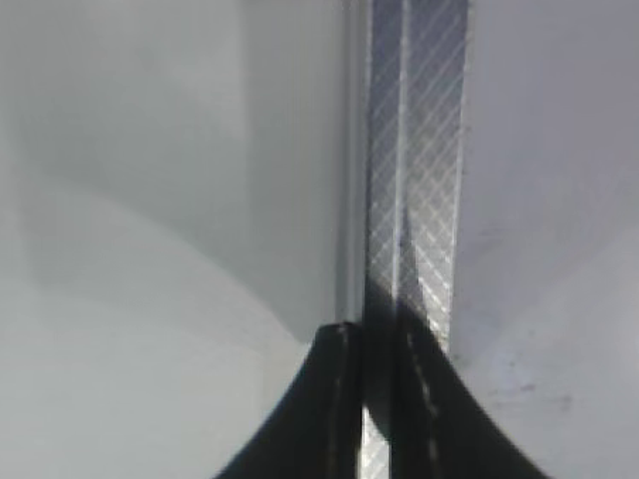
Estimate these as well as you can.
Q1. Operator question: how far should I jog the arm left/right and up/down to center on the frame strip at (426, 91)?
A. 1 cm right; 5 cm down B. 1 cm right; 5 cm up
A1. B

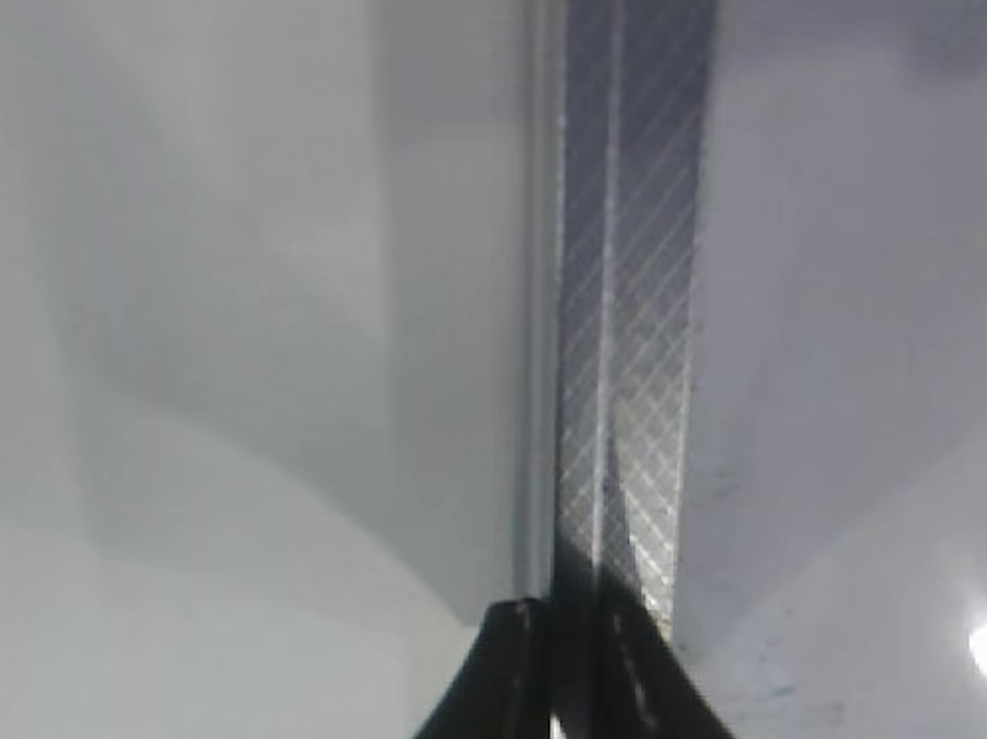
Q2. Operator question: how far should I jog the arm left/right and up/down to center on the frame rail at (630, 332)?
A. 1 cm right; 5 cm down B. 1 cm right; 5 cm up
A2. B

